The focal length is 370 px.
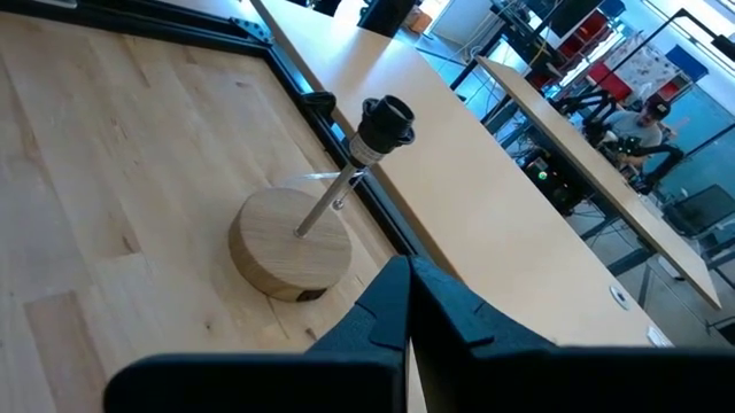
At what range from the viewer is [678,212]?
12.631ft

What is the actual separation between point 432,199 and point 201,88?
0.47 m

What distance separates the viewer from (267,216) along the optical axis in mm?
416

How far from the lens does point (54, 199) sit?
32.9 cm

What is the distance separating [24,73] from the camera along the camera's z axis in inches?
15.28

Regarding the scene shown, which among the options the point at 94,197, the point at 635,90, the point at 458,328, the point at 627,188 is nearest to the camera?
the point at 458,328

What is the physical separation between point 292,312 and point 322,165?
26.3cm

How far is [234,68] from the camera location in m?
0.62

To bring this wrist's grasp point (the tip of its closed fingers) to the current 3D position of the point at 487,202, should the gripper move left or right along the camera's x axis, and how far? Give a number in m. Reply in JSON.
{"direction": "right", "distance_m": 0.272}

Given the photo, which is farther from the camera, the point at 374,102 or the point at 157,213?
the point at 157,213

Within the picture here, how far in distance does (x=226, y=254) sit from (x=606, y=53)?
427.4 cm

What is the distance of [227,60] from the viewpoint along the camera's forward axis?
24.56 inches

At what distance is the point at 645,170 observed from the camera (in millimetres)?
2841

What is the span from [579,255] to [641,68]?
139.69 inches

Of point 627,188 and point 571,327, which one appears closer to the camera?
point 571,327

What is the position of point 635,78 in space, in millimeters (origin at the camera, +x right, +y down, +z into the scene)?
(2572, -1270, 3636)

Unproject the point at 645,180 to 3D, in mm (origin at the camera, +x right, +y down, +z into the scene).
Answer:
(1938, -190, 2638)

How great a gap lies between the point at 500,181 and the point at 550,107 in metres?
1.94

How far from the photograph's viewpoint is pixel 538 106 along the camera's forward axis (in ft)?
7.89

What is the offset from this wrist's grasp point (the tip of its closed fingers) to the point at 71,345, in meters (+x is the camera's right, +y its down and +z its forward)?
(-0.235, 0.084, 0.164)

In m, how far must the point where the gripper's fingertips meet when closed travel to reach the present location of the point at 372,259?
0.41

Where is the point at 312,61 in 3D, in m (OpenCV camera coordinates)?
(-0.142, -0.336, 0.856)

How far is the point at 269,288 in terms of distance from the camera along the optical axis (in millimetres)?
385

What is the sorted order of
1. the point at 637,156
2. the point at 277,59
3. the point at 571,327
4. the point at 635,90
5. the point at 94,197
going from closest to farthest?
1. the point at 94,197
2. the point at 277,59
3. the point at 571,327
4. the point at 637,156
5. the point at 635,90

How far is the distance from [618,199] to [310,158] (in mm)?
2080

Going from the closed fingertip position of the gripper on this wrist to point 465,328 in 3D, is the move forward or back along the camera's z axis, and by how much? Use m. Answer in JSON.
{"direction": "back", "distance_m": 0.045}

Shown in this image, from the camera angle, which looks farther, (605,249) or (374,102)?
(605,249)
